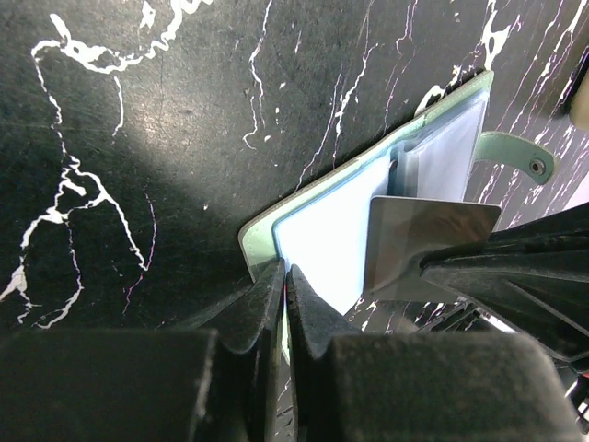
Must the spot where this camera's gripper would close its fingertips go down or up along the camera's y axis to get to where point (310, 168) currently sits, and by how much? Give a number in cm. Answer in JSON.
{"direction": "up", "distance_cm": 3.9}

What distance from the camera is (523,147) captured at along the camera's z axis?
20.1 centimetres

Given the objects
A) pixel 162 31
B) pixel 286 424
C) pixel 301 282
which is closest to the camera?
pixel 162 31

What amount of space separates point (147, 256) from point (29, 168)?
41 millimetres

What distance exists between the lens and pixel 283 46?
4.05 inches

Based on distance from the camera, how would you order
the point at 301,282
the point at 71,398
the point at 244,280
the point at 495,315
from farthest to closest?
1. the point at 495,315
2. the point at 244,280
3. the point at 301,282
4. the point at 71,398

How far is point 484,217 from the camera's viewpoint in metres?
0.16

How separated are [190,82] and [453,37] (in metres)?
0.12

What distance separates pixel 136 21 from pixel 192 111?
0.96 inches

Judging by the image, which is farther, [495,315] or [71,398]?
[495,315]

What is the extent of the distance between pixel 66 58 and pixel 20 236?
4.2 cm

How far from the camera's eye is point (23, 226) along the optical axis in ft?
0.27

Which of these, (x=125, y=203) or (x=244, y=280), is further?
(x=244, y=280)

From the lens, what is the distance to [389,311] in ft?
0.91

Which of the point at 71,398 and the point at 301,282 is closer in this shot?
the point at 71,398

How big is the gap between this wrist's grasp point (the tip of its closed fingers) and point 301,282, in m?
0.03

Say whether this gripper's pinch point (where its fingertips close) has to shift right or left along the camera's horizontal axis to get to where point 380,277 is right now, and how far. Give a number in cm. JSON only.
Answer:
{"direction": "right", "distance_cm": 5.4}

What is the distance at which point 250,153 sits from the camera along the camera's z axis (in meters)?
0.11

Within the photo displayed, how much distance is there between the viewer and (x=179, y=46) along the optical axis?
8.5 centimetres

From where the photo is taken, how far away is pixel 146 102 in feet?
0.28

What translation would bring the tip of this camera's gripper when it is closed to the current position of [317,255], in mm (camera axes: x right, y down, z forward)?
(15, -5, 12)

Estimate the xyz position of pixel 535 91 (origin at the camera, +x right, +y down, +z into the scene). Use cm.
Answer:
(16.8, -9.0, 24.2)

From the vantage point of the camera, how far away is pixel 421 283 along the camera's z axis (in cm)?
20.3

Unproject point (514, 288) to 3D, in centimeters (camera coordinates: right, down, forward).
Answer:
(10.5, 3.0, 16.5)

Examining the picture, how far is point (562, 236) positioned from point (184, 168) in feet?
0.51

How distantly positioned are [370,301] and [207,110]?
7.11 inches

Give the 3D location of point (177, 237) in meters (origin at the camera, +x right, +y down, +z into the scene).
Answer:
(-0.035, 0.004, 0.113)
